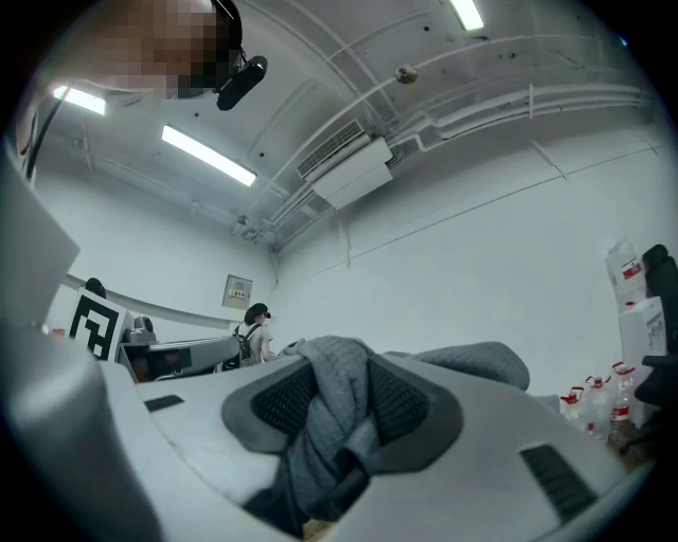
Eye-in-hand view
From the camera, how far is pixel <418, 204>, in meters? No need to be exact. 1.68
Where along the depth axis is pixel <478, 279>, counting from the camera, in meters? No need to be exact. 1.10
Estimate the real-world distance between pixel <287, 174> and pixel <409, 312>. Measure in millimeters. 2500
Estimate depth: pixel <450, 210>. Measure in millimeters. 1395
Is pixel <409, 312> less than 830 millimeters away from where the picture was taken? no
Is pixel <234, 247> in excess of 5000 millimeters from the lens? no
